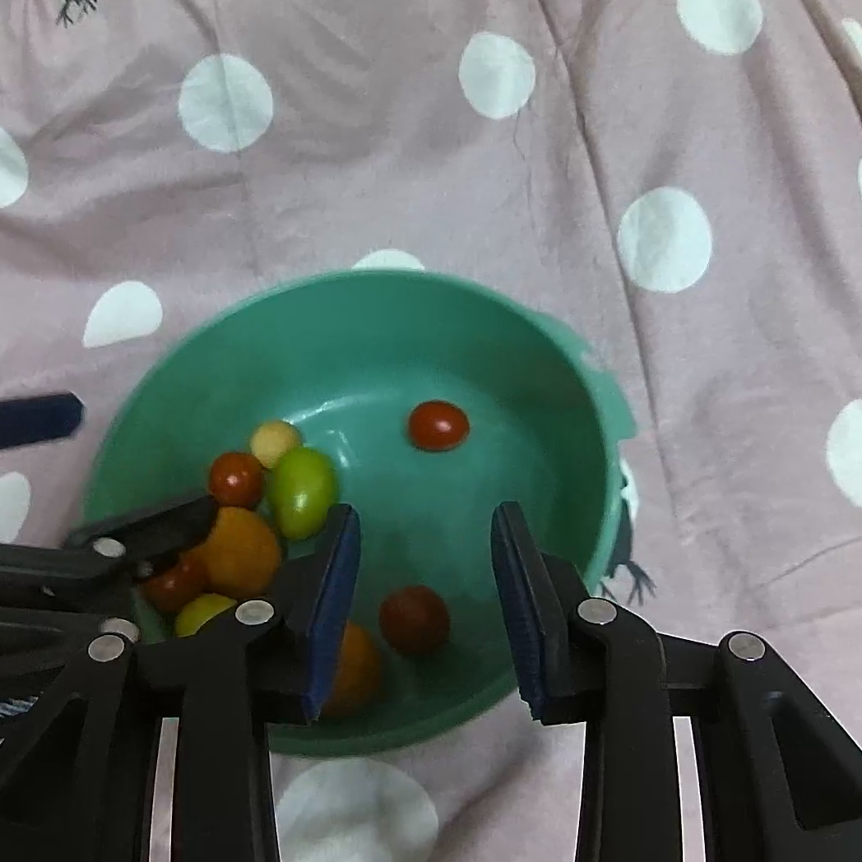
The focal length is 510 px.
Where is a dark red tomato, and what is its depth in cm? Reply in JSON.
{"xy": [439, 425], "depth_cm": 25.0}
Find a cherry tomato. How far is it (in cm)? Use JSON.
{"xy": [183, 581], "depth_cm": 17.0}
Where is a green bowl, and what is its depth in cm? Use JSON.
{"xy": [339, 354], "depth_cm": 26.2}
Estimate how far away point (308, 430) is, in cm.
26.7
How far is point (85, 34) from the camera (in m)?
0.230
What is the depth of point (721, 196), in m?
0.276
